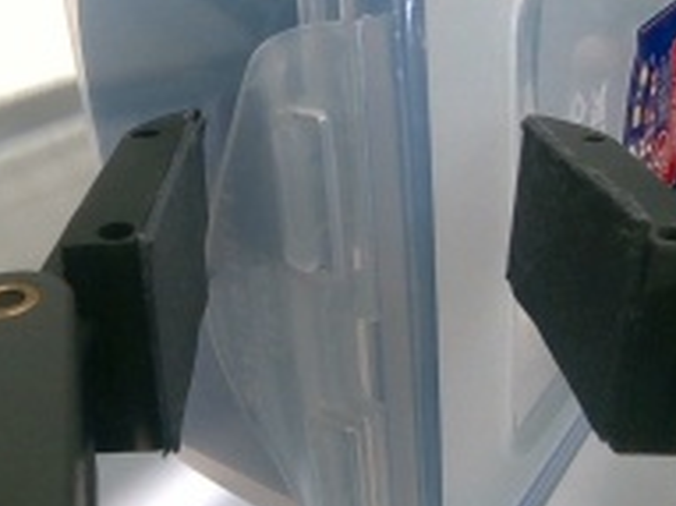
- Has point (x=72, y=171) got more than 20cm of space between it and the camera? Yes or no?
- Yes
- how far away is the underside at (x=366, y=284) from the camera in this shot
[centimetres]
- About 11.3cm
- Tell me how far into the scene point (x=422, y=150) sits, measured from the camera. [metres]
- About 0.103m
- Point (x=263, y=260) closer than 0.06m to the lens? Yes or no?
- No
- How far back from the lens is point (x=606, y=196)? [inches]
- About 3.4in
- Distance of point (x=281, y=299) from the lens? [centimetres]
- About 12.8cm
